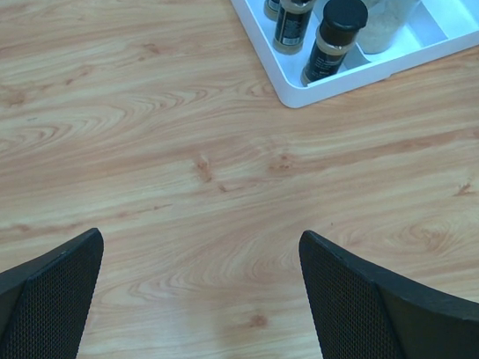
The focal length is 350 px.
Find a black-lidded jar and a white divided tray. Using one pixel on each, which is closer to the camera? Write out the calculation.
Black-lidded jar: at (344, 13), depth ≈ 31.4 cm
White divided tray: at (442, 28), depth ≈ 42.5 cm
Comparison: 31.4 < 42.5
Closer: black-lidded jar
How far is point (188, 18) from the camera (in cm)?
45.4
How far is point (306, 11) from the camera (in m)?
0.36
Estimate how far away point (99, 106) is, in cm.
42.0
